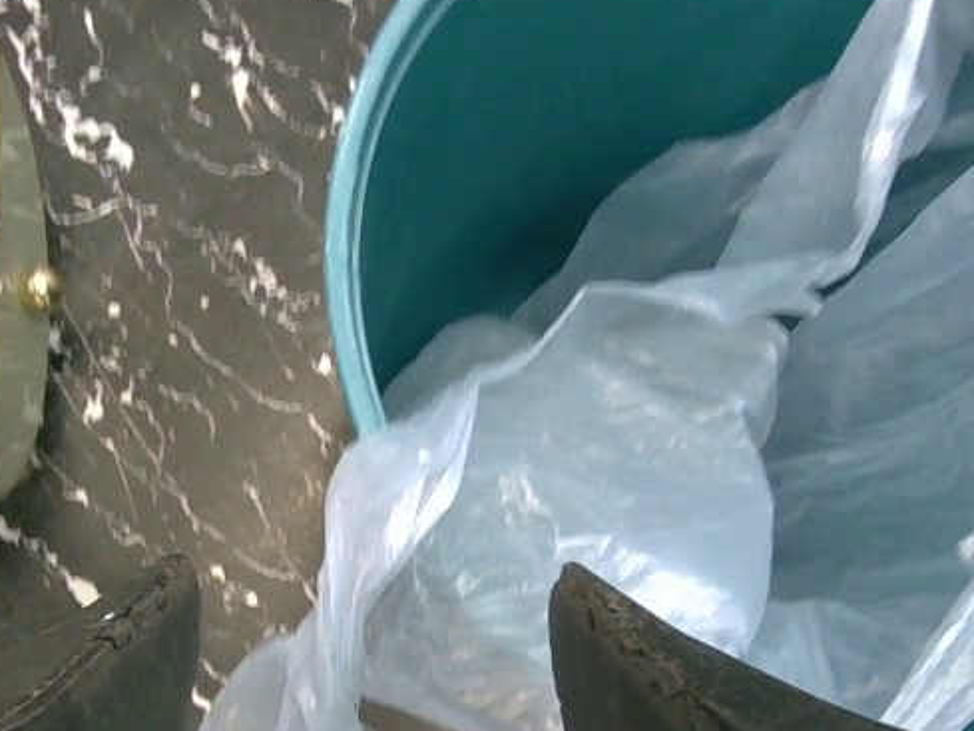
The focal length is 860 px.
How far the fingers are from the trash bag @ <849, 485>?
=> The Euclidean distance from the gripper fingertips to the trash bag @ <849, 485> is 19.4 cm.
